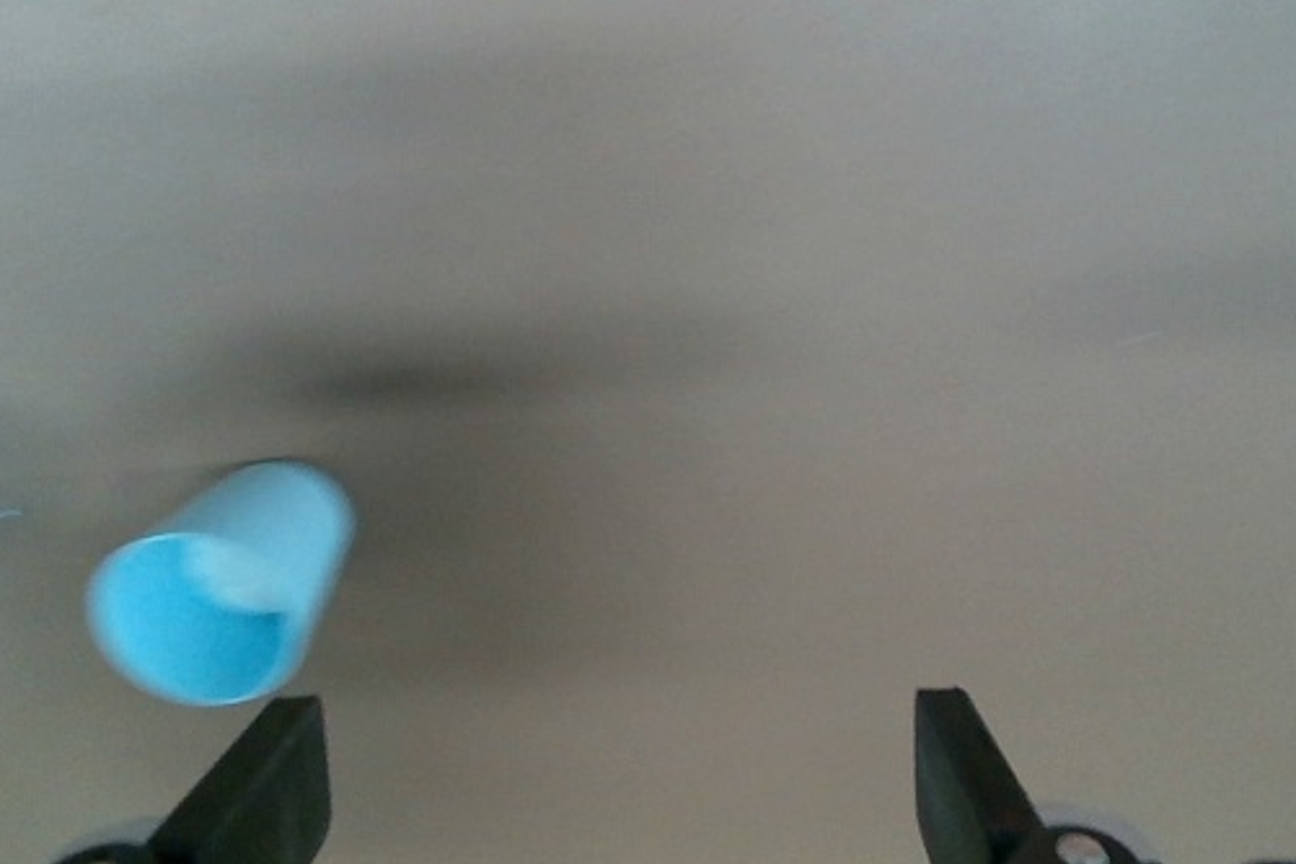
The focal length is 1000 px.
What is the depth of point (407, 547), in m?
0.457
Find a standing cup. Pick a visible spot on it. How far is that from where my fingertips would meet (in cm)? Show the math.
Where the fingertips would meet: pixel (626, 704), depth ≈ 16.4 cm
Standing cup: pixel (223, 598), depth ≈ 41.6 cm
Forward = object depth - fingertip depth = 41.6 - 16.4 = 25.2 cm
Right of the fingertips ≈ -18.5 cm
Down from the fingertips ≈ 4.8 cm
Total distance = sqrt(forward^2 + right^2 + down^2) = sqrt(25.2^2 + (-18.5)^2 + 4.8^2) = 31.6 cm
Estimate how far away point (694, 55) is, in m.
0.377
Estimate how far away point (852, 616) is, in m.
0.457
